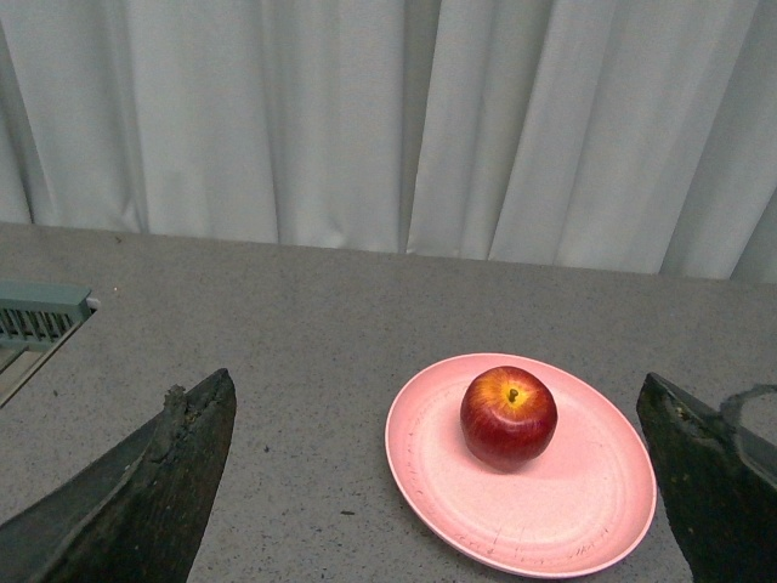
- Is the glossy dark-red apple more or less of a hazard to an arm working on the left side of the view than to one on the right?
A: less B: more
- A
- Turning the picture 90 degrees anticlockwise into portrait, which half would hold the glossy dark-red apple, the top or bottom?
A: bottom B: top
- B
